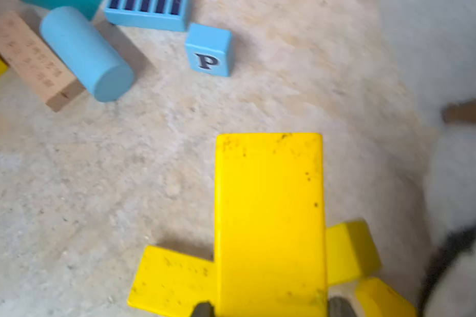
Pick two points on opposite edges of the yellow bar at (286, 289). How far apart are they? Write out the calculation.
Real size ≈ 2.8 cm
Edge pixels: (218, 291), (326, 289)
Size in the image = √((326 − 218)² + (291 − 289)²) = 108 px
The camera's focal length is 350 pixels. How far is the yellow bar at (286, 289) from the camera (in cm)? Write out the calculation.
Distance = focal length × real size ÷ size in the image = 350 × 2.8 ÷ 108 = 9.1 cm
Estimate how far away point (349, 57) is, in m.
0.263
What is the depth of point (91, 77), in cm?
21.5
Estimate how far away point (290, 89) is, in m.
0.250
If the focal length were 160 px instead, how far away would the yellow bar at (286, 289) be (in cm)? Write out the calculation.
Distance = focal length × real size ÷ size in the image = 160 × 2.8 ÷ 108 = 4.1 cm
